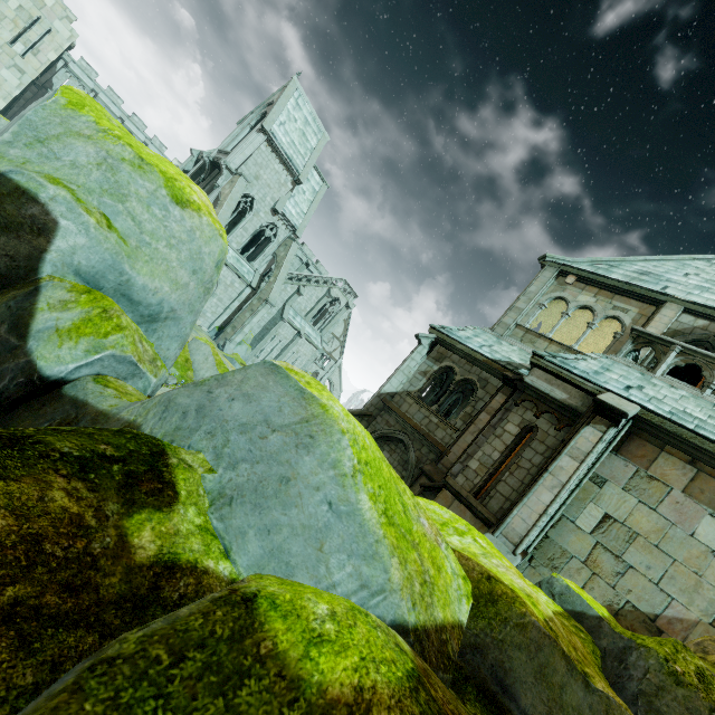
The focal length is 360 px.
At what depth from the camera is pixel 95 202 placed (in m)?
3.29

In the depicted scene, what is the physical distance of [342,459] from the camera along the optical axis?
207 cm

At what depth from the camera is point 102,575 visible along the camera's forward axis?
1.24 meters

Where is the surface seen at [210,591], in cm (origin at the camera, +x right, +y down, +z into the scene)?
(-62, 98, 150)

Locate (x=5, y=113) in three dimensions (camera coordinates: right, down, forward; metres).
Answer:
(-37.59, -26.03, 38.12)

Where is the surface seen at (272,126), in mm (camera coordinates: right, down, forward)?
(-6757, -18240, 28266)

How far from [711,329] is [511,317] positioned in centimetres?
602

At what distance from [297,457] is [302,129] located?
35.9 m

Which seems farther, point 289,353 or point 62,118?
point 289,353

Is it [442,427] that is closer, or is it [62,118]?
[62,118]

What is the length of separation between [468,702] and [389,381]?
12203 millimetres

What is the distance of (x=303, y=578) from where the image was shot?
1.73 m

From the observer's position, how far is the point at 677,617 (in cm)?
670

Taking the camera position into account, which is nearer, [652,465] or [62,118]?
[62,118]

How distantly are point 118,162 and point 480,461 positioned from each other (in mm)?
9628

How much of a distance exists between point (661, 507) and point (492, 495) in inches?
134

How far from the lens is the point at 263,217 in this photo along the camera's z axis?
104 feet

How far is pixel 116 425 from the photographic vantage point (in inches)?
94.3

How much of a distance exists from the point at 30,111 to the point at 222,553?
13.2 ft

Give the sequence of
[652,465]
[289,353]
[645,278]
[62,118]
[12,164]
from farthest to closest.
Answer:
[289,353] > [645,278] > [652,465] > [62,118] > [12,164]

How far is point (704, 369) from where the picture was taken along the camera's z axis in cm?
913

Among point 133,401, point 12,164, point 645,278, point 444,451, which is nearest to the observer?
point 133,401

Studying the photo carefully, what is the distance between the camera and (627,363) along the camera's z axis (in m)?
9.90
